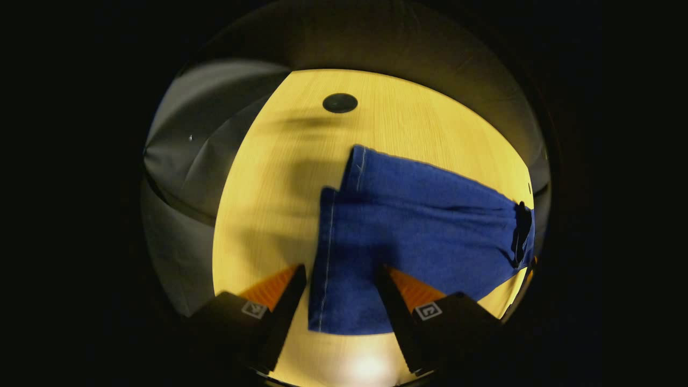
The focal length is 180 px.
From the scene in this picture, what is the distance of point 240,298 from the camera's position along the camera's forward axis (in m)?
0.070

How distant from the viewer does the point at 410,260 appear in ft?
0.490

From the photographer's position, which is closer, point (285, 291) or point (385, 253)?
point (285, 291)

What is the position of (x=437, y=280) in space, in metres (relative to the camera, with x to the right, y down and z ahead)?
(0.099, 0.101, 0.140)

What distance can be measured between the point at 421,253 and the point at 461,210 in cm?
7.7

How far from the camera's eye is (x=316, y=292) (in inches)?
5.51

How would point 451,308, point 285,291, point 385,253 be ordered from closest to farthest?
point 451,308 < point 285,291 < point 385,253

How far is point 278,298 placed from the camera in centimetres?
8.5

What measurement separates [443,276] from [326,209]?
0.150 m

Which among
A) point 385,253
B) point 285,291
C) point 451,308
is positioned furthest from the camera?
point 385,253

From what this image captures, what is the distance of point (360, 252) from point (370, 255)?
0.010m

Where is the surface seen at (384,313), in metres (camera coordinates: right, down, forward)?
(0.042, 0.133, 0.129)

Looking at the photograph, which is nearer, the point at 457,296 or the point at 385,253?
the point at 457,296

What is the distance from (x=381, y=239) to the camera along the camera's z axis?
15.7cm

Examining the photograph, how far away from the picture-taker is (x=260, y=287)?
0.095 meters

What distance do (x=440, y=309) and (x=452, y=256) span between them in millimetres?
110

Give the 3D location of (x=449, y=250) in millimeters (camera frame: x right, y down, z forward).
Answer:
(115, 67, 151)

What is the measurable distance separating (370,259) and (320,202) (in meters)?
0.080

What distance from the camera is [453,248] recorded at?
152 millimetres

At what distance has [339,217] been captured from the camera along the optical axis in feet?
0.544

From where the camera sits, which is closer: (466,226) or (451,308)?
(451,308)

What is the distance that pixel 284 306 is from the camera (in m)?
0.087
